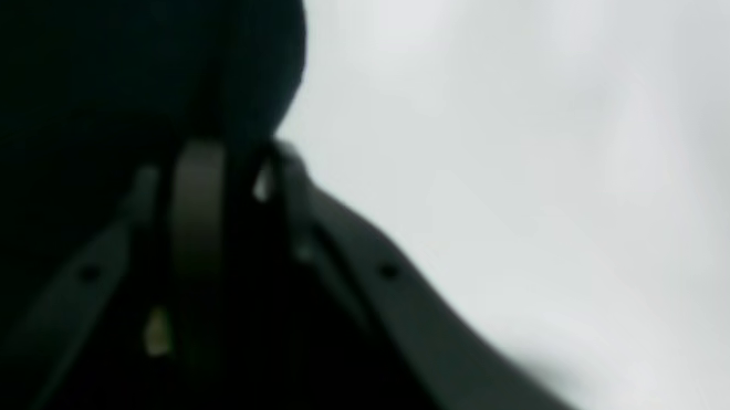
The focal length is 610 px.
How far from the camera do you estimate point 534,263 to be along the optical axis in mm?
145

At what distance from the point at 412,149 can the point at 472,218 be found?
0.02 metres

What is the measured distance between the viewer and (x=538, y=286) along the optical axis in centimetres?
14.5

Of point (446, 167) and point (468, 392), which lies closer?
point (468, 392)

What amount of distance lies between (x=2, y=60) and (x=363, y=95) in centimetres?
8.6

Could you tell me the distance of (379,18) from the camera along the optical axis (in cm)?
14.4

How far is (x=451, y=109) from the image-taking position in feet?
0.47

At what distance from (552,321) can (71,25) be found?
0.13m

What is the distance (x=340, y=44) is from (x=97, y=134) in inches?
2.35

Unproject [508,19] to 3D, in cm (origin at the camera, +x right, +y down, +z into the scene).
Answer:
(3.1, -4.1, 14.5)

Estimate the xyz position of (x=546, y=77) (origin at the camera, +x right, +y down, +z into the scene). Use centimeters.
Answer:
(3.9, -2.8, 14.6)

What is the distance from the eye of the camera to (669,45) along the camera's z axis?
14.8cm

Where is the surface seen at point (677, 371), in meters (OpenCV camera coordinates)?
(0.066, 0.036, 0.147)

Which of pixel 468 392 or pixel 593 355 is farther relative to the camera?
pixel 593 355

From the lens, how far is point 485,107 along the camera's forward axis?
145mm

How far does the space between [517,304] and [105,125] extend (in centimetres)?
10.1

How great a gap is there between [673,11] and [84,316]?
13.8 cm

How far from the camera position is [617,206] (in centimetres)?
14.6

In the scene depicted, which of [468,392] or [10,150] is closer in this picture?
[468,392]

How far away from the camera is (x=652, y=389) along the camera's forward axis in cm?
14.7

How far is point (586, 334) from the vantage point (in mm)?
146
